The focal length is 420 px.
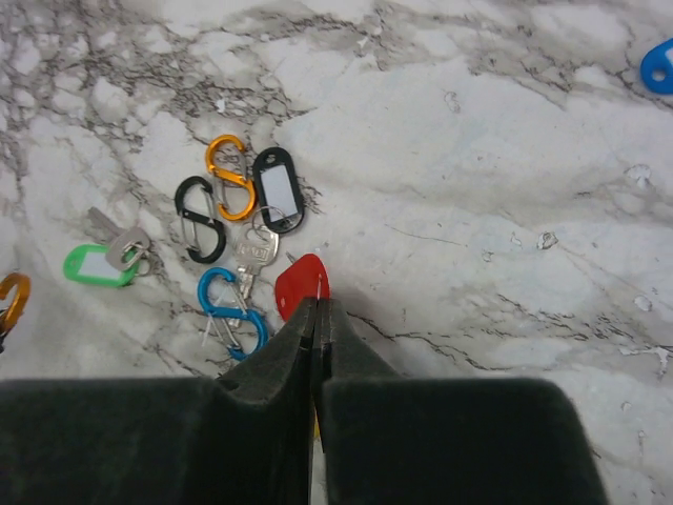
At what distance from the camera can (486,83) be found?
0.641 feet

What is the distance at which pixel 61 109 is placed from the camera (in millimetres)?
270

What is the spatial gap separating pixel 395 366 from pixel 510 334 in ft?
0.161

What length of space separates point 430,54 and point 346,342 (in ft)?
0.552

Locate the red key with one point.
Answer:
(300, 282)

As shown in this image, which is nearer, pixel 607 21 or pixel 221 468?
pixel 221 468

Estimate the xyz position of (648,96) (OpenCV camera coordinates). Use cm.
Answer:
(13.2, -6.7, 17.5)

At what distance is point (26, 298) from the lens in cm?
16.8

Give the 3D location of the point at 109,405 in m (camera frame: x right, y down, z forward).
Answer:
(-0.018, 0.012, 0.033)

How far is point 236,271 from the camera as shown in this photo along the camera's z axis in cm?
20.7

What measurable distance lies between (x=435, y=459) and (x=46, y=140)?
32.2 centimetres

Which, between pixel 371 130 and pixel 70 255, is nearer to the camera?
pixel 371 130

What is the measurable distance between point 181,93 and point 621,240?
0.788 ft

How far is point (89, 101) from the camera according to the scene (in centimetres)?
26.5

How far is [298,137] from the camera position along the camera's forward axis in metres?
0.216

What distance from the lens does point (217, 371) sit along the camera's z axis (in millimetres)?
199

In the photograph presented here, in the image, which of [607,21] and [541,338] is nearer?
[541,338]

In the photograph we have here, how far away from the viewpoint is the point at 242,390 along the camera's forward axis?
0.226 feet
